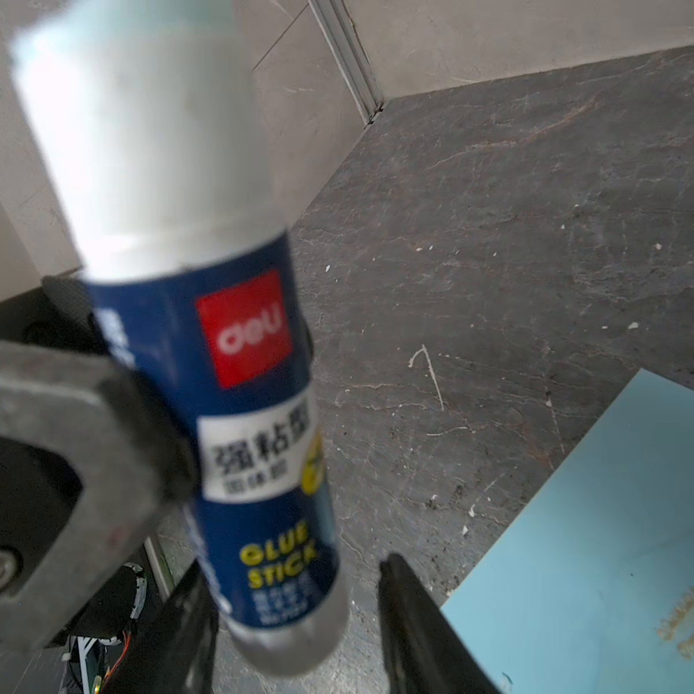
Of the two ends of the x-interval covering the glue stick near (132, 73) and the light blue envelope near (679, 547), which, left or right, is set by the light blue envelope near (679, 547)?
Right
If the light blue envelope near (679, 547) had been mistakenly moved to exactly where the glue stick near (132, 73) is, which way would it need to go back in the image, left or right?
Right
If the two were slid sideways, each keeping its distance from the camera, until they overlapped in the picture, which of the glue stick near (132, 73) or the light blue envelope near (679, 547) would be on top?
The glue stick
